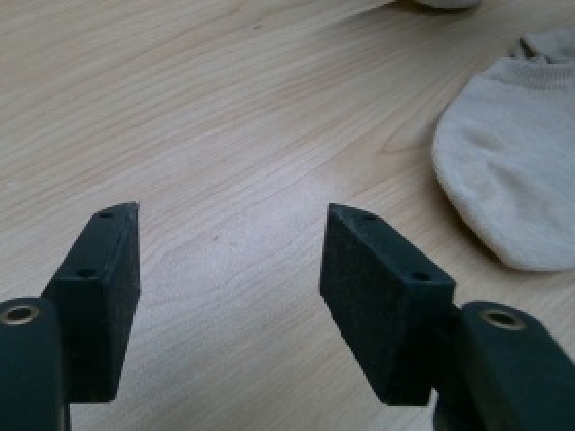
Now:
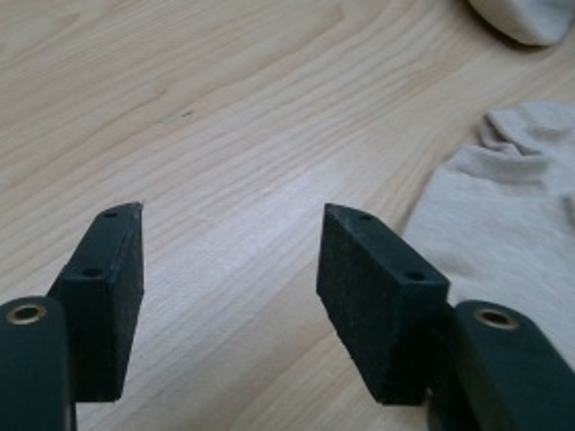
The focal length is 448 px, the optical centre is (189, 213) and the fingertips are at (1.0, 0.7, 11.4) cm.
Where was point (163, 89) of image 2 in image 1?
[235, 8]
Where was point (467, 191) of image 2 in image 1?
[499, 93]
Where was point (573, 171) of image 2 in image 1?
out of view
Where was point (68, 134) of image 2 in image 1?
[155, 35]
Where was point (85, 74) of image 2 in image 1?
out of view
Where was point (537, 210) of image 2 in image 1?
[559, 108]
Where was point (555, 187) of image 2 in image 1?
out of view
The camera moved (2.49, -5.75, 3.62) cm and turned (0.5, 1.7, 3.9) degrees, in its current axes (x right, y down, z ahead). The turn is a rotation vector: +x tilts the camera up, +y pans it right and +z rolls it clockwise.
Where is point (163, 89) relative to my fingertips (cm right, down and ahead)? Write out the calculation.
In image 1: (235, 8)
Lens distortion: small
Without the rotation = (235, 8) rotated by (-0.5, -1.7, -3.9) degrees = (208, 11)
Shift in y = 11 - 89 = -78 px
Pixels from centre = 11 - 213 = -202 px
Depth = (focal length * move down - pixels from centre * move ahead) / shift = (448 * (-5.75) - (-202) * 3.62) / (-78) = (-2576 - (-731.24)) / (-78) = -1844.76 / (-78) = 23.7 cm
Right of the camera = (x - centre x) * depth / focal length = (163 - 189) * 23.7 / 448 = -1.4 cm
Down from the camera = (y - centre y) * depth / focal length = (89 - 213) * 23.7 / 448 = -6.6 cm
Offset = (right, down, depth) - fingertips = (-1.4, -6.6, 23.7) - (1.0, 0.7, 11.4) = (-2.4, -7.3, 12.3) cm
Would the fingertips close on that exact spot? no
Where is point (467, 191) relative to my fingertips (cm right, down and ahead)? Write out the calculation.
In image 1: (499, 93)
Lens distortion: small
Without the rotation = (499, 93) rotated by (-0.5, -1.7, -3.9) degrees = (471, 80)
Shift in y = 80 - 191 = -111 px
Pixels from centre = 80 - 213 = -133 px
Depth = (focal length * move down - pixels from centre * move ahead) / shift = (448 * (-5.75) - (-133) * 3.62) / (-111) = (-2576 - (-481.46)) / (-111) = -2094.54 / (-111) = 18.9 cm
Right of the camera: about 11.9 cm
Down from the camera: about -0.9 cm
Offset = (right, down, depth) - fingertips = (11.9, -0.9, 18.9) - (1.0, 0.7, 11.4) = (10.9, -1.6, 7.5) cm
Would the fingertips close on that exact spot? no
